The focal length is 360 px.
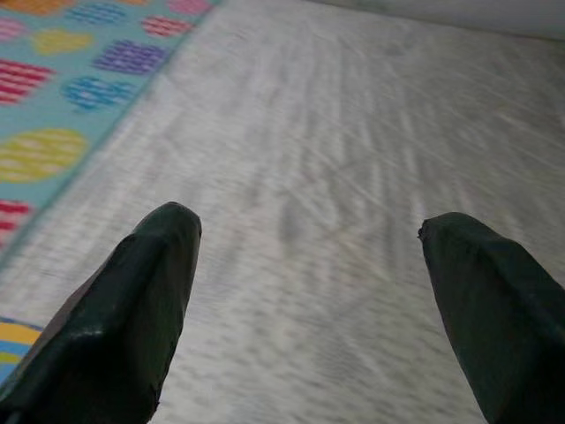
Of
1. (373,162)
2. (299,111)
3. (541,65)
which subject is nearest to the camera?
(373,162)

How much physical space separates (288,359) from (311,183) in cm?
28.1

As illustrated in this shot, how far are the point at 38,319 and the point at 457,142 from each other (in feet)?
2.417

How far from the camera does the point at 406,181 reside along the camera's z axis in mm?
605

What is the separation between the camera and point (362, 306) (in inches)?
17.08

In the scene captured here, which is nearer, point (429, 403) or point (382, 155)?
point (429, 403)

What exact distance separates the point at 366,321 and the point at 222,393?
0.180 m

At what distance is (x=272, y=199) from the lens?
0.536m

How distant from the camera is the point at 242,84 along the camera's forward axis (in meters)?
0.760

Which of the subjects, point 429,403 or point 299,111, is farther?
point 299,111

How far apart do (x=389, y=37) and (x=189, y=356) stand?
103.0 centimetres

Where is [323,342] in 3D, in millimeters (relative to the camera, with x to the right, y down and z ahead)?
(44, 147, 398)

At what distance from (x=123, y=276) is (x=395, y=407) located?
14.96 inches

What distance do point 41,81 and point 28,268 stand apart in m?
0.448

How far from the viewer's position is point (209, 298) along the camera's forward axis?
41.7 cm

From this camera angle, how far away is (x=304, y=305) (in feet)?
1.395

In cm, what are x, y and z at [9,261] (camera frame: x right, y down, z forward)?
(-32.6, 6.0, 41.9)

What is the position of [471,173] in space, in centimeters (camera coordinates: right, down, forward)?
(34.0, -6.7, 64.6)

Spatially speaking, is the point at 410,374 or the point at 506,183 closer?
the point at 410,374

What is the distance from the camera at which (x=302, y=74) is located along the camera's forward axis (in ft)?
2.685

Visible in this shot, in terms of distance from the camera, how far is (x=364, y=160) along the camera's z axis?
62.8 cm

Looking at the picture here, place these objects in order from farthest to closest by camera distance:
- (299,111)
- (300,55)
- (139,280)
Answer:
1. (300,55)
2. (299,111)
3. (139,280)

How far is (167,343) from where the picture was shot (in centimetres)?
7.8
